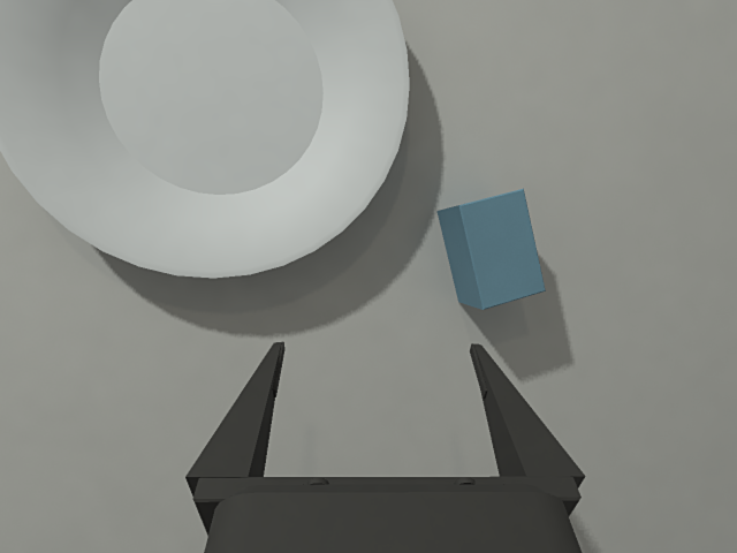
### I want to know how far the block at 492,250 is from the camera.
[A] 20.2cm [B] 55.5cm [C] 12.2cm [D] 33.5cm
[A] 20.2cm

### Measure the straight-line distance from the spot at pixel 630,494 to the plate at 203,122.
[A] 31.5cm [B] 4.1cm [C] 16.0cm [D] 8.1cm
[A] 31.5cm

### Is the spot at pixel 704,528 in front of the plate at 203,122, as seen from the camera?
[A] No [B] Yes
[A] No

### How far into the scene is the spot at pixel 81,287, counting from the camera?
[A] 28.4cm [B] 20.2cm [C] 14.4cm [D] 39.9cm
[B] 20.2cm

